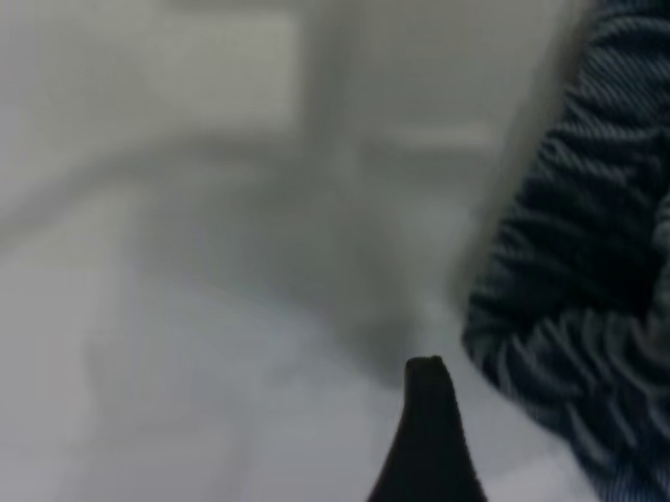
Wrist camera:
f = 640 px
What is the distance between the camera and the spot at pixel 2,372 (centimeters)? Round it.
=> 13 centimeters
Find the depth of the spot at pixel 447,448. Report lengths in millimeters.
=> 94 millimeters
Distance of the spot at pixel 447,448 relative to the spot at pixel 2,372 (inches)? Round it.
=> 3 inches
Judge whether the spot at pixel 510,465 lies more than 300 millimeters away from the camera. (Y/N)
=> N
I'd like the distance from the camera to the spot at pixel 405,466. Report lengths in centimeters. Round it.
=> 9 centimeters
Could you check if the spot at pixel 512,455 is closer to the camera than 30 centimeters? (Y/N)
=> Y
